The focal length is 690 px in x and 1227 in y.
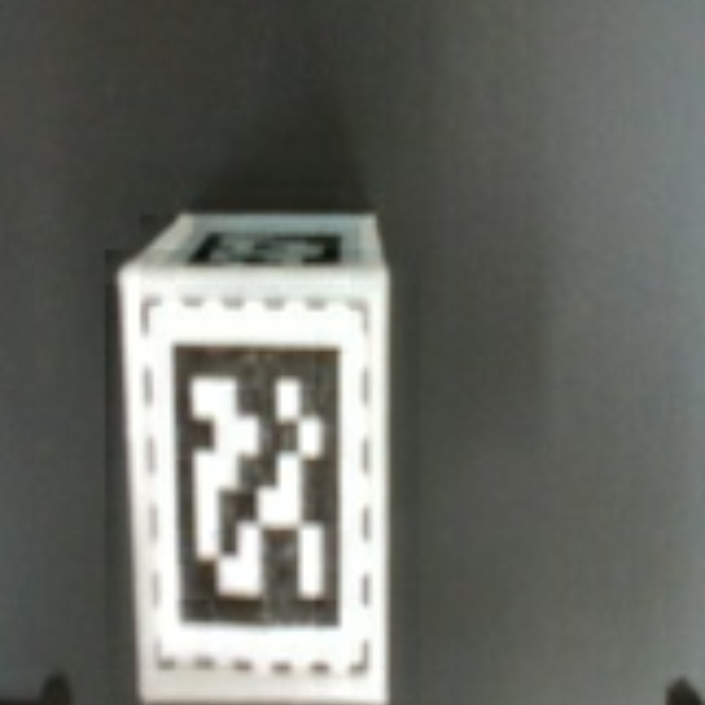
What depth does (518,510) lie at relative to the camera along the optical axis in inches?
4.48

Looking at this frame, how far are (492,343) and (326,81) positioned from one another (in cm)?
3.5

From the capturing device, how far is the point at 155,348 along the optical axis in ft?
0.258

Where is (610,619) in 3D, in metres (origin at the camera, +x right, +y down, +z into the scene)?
(0.043, 0.025, 0.116)

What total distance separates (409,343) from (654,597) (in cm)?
4.7

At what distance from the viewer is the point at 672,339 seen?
111mm

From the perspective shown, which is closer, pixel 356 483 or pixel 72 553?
pixel 356 483

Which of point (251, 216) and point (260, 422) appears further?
point (251, 216)

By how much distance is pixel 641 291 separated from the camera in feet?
0.360

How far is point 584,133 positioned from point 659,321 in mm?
21

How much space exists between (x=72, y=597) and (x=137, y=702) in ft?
0.049

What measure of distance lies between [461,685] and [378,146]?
0.173ft

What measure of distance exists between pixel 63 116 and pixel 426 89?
55mm

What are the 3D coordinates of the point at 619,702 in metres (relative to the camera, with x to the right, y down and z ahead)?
(0.045, 0.033, 0.118)

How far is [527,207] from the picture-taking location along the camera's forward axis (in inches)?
4.24

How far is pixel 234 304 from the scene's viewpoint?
0.257 feet

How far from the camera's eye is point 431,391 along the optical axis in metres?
0.111

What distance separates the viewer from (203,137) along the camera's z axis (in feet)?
0.345

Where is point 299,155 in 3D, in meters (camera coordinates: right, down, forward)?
(-0.008, -0.017, 0.106)

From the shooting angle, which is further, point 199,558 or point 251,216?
point 251,216

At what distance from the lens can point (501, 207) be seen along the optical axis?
10.8 cm
